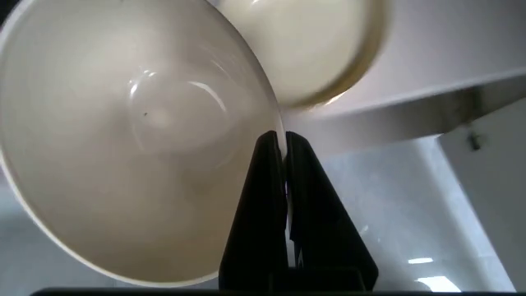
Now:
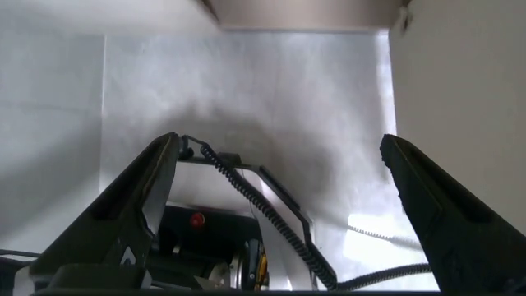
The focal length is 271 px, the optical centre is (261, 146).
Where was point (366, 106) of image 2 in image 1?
[441, 224]
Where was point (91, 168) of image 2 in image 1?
out of view
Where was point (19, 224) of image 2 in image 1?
out of view
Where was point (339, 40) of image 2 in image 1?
[376, 152]
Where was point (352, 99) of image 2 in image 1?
[418, 219]
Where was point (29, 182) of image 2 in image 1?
out of view
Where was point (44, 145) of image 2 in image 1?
out of view
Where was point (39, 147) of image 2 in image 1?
out of view
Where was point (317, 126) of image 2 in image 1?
[384, 261]
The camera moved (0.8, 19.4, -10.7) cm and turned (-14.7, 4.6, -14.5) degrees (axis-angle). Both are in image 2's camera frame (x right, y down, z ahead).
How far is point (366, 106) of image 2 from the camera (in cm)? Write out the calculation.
Match in image 1: (441, 224)
Lens distortion: small
With the camera's turn undone = (441, 224) rotated by (14.7, -4.6, 14.5) degrees = (388, 187)
Disparity in y = 187 - 106 = 81 px
Pixels from centre = 187 - 146 = 41 px
Depth = (focal length * move down - pixels from centre * move ahead) / disparity = (271 * 19.4 - 41 * (-10.7)) / 81 = (5257.4 - (-438.7)) / 81 = 5696.1 / 81 = 70.3 cm
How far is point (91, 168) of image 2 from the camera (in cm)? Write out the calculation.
Match in image 1: out of view, so can't triangulate
Depth ≈ 85.5 cm
